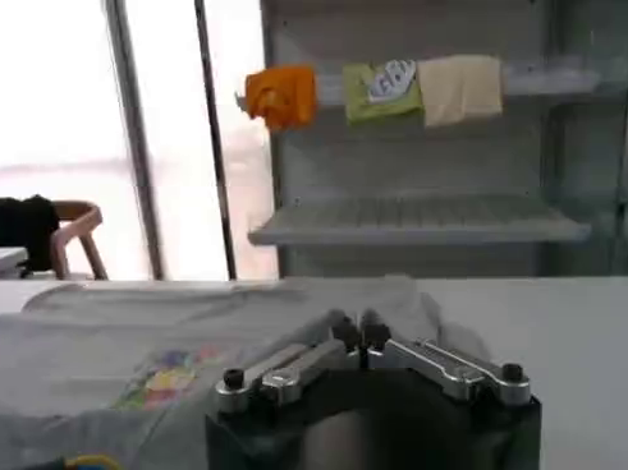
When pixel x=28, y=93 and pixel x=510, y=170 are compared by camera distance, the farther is pixel x=28, y=93.
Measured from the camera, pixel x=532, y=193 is one hundred thirty-six centimetres away.
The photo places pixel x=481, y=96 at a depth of one hundred centimetres.
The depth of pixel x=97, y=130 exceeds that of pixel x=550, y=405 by one hundred sixty-four centimetres.
